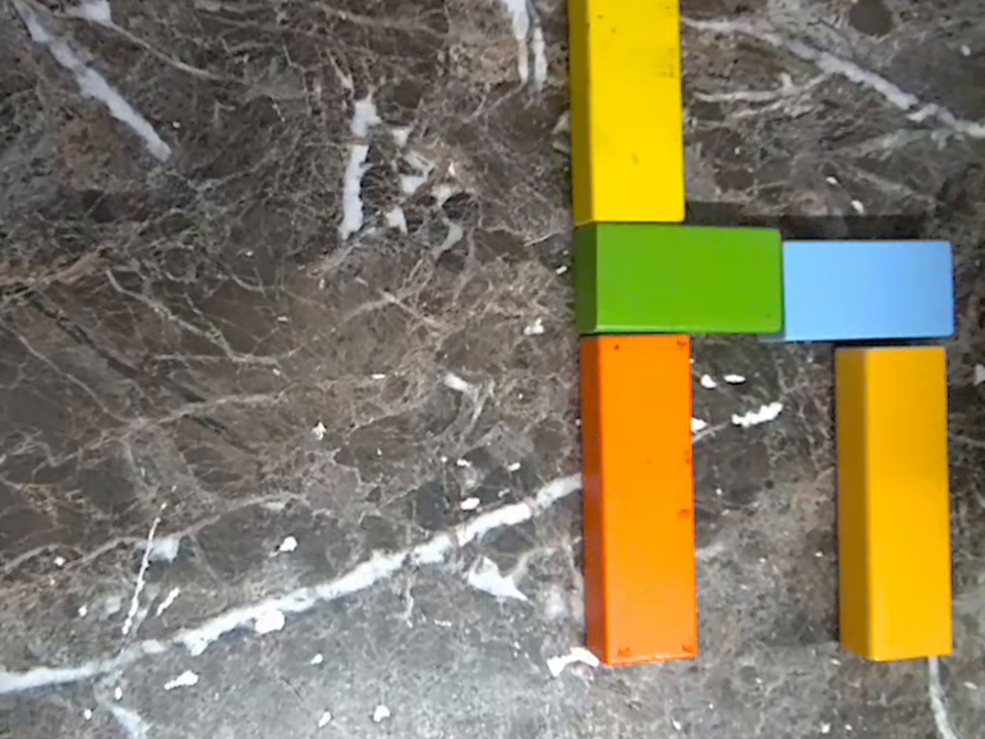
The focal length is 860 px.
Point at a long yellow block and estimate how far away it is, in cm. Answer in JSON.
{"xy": [888, 382], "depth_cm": 26.7}
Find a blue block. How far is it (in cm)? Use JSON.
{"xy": [862, 292], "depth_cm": 26.5}
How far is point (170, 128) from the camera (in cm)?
24.0
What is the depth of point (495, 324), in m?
0.257
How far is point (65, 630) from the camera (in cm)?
23.2
